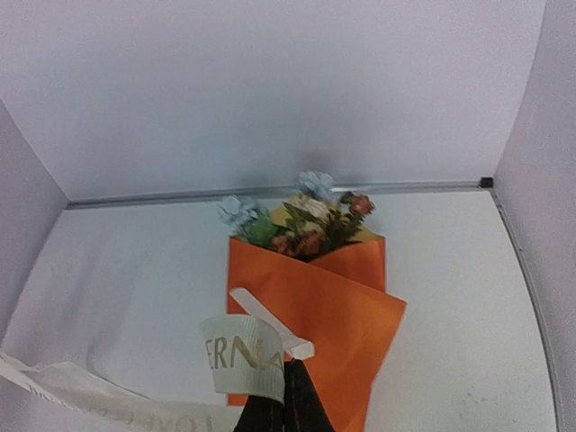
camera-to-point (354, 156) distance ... 61cm
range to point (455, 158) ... 59cm
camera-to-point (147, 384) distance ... 42cm
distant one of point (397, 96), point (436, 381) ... point (397, 96)
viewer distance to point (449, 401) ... 34cm
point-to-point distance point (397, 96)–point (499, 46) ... 22cm
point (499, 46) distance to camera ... 39cm
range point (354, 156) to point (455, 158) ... 23cm
